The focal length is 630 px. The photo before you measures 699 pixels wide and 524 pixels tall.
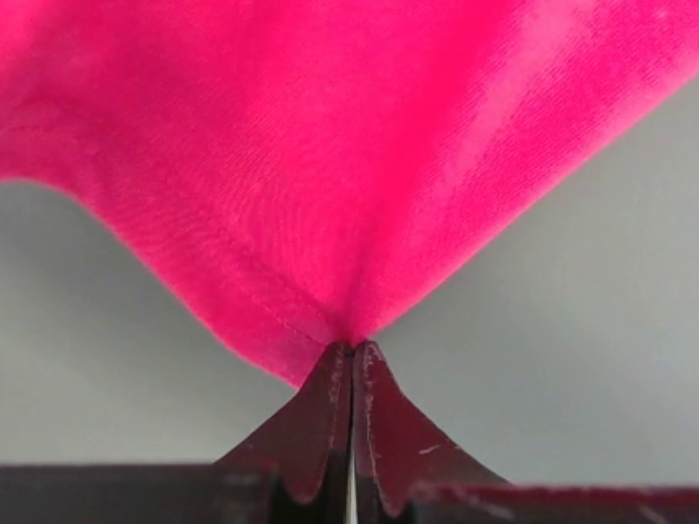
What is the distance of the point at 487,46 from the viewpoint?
11.4 centimetres

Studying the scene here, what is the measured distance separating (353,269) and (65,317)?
82 mm

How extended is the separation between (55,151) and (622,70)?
0.372 feet

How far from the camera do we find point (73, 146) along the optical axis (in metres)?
0.13

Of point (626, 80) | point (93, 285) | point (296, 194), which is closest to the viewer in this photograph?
point (626, 80)

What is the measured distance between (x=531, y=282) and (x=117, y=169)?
94mm

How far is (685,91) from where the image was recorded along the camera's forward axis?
4.48 inches

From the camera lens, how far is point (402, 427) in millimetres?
92

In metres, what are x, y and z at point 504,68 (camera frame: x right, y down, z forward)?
(0.028, -0.035, 0.115)

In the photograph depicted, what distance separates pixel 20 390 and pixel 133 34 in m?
0.12

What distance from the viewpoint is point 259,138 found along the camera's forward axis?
0.13m

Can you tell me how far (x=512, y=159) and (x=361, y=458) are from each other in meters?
0.07

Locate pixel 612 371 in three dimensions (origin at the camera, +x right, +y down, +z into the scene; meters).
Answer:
(0.063, 0.026, 0.150)

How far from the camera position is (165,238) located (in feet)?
0.46

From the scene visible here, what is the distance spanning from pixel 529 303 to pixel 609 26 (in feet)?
0.20

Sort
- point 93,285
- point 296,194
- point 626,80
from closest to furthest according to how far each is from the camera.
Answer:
point 626,80, point 296,194, point 93,285

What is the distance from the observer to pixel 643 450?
16.2 cm

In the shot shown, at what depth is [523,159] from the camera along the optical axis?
0.398 feet

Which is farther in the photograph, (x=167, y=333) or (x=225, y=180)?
(x=167, y=333)

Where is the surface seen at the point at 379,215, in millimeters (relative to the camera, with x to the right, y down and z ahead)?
(6, -10, 133)

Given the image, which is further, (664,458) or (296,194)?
(664,458)

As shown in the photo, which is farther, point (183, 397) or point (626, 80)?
point (183, 397)

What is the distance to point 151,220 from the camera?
0.458ft
